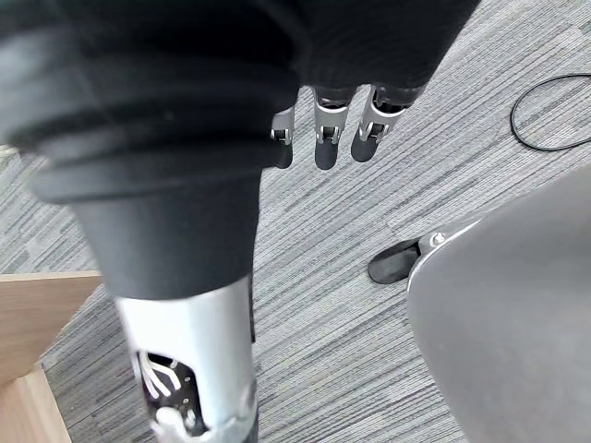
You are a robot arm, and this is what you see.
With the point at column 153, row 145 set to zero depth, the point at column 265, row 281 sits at 615 millimeters.
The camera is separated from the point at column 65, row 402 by 810 millimeters.
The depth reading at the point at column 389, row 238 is 579 millimeters.
